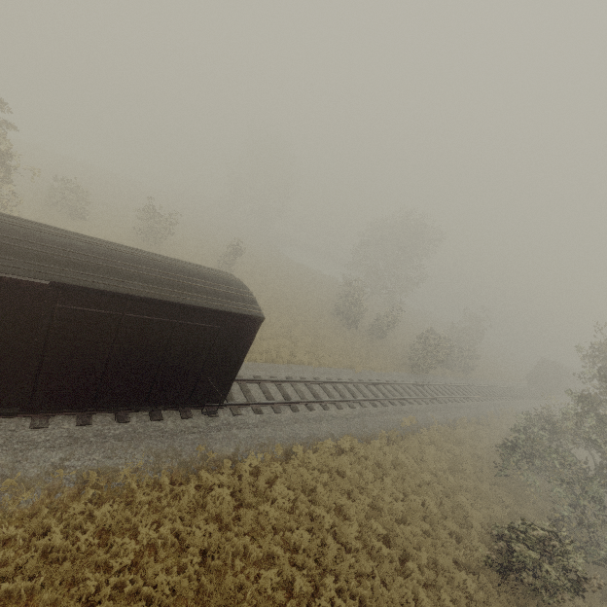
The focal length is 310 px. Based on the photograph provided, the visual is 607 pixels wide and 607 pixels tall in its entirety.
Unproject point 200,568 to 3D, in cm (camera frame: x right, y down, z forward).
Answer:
(-255, 659, 767)

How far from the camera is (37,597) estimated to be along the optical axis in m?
6.23

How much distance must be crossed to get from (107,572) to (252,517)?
12.1ft

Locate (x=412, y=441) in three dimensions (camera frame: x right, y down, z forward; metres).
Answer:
(6.24, 7.85, 17.76)

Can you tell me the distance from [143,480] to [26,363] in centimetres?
456

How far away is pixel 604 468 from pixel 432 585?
9.27 m

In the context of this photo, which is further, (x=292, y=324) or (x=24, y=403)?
(x=292, y=324)

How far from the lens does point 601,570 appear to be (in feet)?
50.7

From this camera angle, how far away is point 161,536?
26.6 feet

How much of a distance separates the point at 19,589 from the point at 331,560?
7.53 metres

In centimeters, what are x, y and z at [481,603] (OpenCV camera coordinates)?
(597, 1008, 1046)

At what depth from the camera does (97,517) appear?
746 centimetres

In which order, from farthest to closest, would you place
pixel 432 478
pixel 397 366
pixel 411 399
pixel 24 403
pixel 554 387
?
1. pixel 554 387
2. pixel 397 366
3. pixel 411 399
4. pixel 432 478
5. pixel 24 403

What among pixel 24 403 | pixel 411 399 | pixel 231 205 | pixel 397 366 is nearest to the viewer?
pixel 24 403

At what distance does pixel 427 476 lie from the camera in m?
15.2

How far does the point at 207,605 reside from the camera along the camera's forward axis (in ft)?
23.9

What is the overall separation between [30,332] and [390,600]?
1208 centimetres

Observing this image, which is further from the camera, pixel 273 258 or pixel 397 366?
pixel 273 258

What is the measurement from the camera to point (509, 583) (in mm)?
11643

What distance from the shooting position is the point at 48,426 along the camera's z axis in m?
8.60

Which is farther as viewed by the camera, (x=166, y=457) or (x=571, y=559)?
(x=571, y=559)
